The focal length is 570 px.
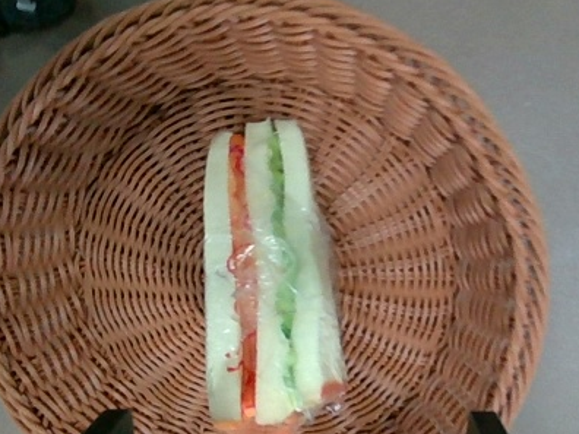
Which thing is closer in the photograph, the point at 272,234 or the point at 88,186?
the point at 272,234

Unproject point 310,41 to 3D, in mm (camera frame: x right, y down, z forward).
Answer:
(11, -84, 275)

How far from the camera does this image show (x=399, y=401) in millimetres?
325

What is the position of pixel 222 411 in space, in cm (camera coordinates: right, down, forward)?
(-3.0, 9.1, 26.5)

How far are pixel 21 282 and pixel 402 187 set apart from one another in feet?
0.705

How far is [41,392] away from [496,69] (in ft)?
1.007

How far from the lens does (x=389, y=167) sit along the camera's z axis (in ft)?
1.000

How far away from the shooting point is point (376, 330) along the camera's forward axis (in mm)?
322

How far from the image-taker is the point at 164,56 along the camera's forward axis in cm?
29.4

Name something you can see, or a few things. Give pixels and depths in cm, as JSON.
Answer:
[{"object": "reddish wicker basket", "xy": [67, 143], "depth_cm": 31.7}]

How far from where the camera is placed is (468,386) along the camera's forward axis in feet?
0.955

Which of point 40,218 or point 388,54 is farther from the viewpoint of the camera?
point 40,218

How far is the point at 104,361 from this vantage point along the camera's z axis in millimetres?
351

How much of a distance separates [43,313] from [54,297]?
0.036 feet

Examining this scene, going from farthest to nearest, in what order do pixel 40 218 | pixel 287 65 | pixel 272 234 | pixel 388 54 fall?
pixel 40 218, pixel 287 65, pixel 272 234, pixel 388 54

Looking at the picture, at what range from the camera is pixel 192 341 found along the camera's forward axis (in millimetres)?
342

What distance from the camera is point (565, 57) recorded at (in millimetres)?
293

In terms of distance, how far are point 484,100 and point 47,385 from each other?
290 mm
